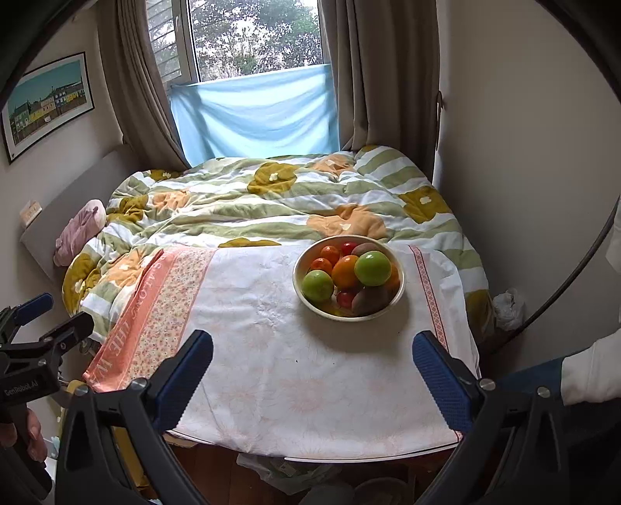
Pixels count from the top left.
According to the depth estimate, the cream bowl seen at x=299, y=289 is 39.7cm from the camera.
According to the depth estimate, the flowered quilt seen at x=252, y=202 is 97.7cm from the camera.
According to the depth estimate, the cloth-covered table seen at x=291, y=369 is 33.2cm from the camera.
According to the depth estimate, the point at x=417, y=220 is 82.4cm from the camera.
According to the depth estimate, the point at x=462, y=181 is 100.1cm from the camera.
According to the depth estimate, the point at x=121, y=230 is 88.9cm from the camera.
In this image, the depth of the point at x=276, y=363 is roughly 34.1cm.
